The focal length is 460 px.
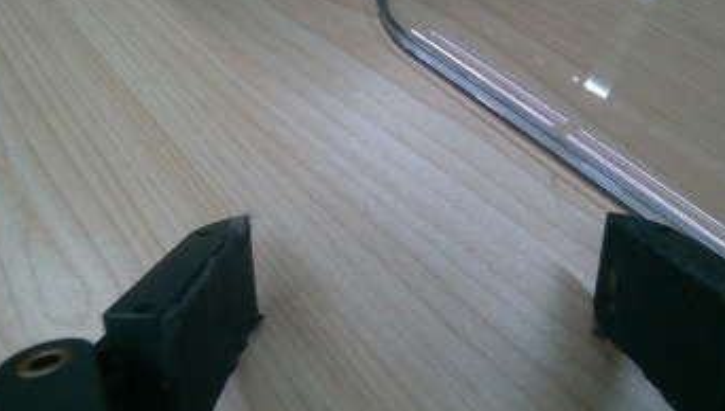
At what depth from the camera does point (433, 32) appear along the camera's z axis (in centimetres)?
14.5

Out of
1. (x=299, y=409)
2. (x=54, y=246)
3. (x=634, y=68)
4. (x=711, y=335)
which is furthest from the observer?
(x=634, y=68)

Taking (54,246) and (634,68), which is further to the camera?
(634,68)

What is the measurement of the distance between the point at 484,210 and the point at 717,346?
0.196 feet

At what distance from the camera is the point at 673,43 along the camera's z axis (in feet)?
0.46

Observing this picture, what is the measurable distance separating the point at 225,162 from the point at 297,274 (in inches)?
1.50

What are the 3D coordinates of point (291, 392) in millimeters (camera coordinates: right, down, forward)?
(-14, 38, 94)

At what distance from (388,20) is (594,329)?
10.9 centimetres

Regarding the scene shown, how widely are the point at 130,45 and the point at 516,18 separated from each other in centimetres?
12.3

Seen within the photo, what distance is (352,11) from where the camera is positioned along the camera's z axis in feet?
0.50

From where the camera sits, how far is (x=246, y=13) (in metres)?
0.15

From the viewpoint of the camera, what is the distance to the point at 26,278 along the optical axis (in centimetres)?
10.9

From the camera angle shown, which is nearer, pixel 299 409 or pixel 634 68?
pixel 299 409

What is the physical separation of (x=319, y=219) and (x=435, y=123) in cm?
4.2

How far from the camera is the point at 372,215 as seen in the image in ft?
0.37

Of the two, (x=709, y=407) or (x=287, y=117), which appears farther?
(x=287, y=117)

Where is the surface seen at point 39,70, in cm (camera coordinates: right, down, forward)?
(-9.7, -4.1, 14.3)

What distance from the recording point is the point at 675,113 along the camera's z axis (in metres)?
0.12

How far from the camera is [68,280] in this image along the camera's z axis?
10.9cm

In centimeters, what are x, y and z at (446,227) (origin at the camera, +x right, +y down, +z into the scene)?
(2.0, 0.5, 11.1)

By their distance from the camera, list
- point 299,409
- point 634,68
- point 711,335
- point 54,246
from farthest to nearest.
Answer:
point 634,68 → point 54,246 → point 299,409 → point 711,335

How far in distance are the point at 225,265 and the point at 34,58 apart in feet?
0.39

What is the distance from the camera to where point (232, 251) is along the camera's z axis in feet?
0.26
